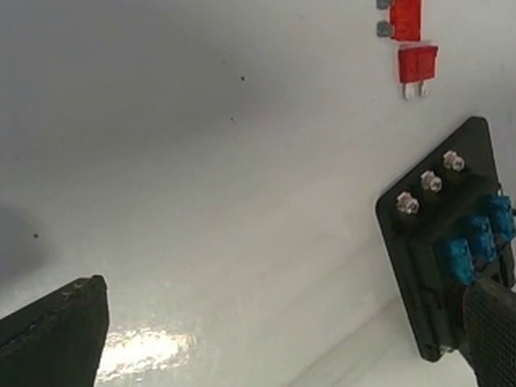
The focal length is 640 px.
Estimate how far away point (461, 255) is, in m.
0.235
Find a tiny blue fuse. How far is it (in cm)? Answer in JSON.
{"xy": [481, 237], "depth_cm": 24.1}
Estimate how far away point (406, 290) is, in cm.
25.4
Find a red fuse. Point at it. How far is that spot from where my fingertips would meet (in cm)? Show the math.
Where the fingertips would meet: pixel (258, 284), depth: about 15.0 cm
Red fuse: pixel (416, 60), depth: about 23.2 cm
Ahead = object depth - fingertip depth = 23.2 - 15.0 = 8.2 cm
Right of the fingertips: about 5.4 cm
Down from the fingertips: about -7.2 cm
Distance = sqrt(ahead^2 + right^2 + down^2) = sqrt(8.2^2 + 5.4^2 + (-7.2)^2) = 12.2 cm
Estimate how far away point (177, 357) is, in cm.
19.1
